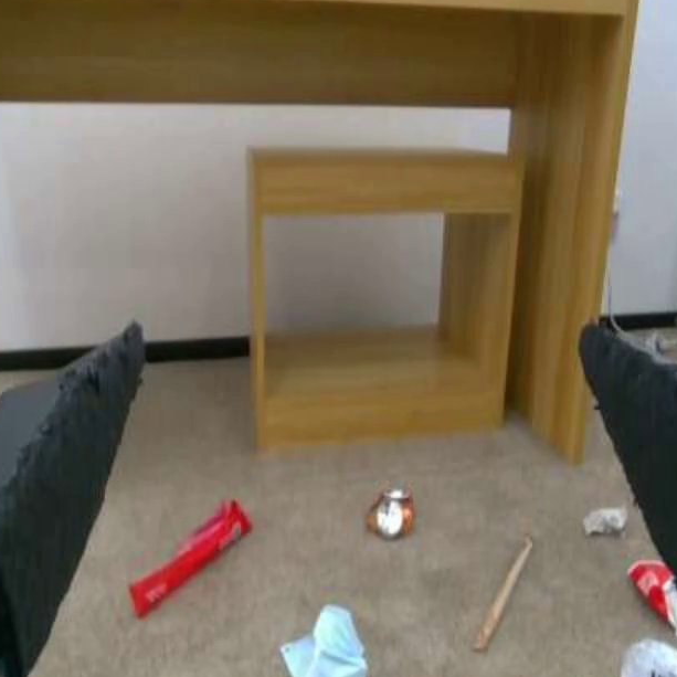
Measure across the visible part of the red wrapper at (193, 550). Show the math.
True size ≈ 21.5 cm
Endpoints: (133, 599), (243, 511)
Apparent size = sqrt((243 - 133)^2 + (599 - 511)^2) = 141 px
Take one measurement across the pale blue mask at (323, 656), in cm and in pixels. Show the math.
True size ≈ 10.0 cm
Endpoints: (288, 670), (360, 643)
Apparent size = sqrt((360 - 288)^2 + (670 - 643)^2) = 77 px
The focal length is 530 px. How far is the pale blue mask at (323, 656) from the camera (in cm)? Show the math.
Depth = focal length * true size / apparent size = 530 * 10.0 / 77 = 68.8 cm
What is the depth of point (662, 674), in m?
0.645
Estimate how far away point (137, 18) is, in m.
1.111
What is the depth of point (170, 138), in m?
1.471
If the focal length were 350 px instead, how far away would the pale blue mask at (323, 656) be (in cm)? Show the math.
Depth = focal length * true size / apparent size = 350 * 10.0 / 77 = 45.5 cm
